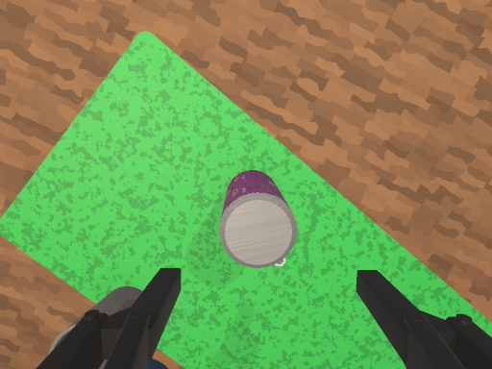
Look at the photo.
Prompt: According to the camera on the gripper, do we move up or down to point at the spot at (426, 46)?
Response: up

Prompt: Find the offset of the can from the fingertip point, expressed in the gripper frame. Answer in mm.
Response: left by 4 / up by 9 / forward by 72

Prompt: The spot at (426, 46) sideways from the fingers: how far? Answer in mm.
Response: right by 167

